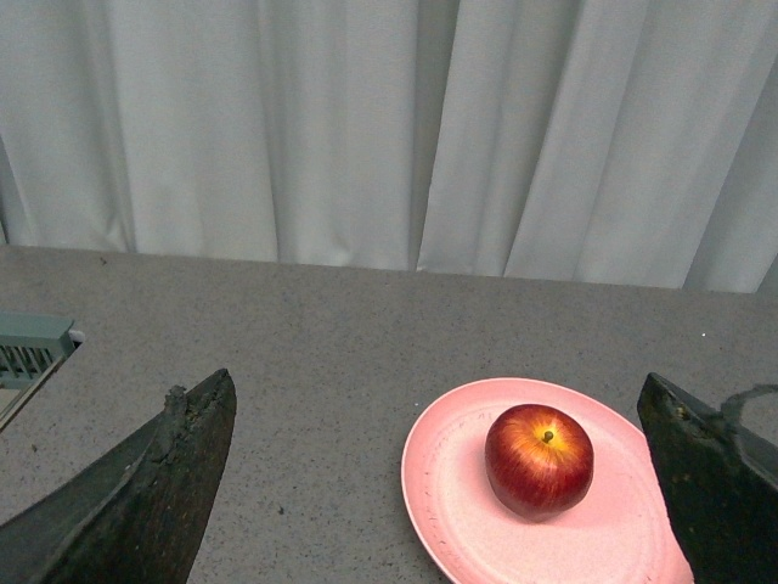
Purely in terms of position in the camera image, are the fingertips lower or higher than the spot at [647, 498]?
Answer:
Higher.
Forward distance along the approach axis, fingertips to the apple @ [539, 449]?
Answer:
Approx. 6.6 inches.
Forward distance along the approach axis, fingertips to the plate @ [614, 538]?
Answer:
Approx. 5.7 inches.
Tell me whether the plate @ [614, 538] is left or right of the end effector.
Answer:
Right.
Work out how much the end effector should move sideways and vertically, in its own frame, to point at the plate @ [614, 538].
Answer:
Right by 6.3 inches, down by 10.7 inches.
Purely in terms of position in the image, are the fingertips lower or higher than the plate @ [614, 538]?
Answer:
Higher.
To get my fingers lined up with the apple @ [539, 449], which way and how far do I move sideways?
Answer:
Right by 3.9 inches.
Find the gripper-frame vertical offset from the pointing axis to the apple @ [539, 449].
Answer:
Down by 7.9 inches.
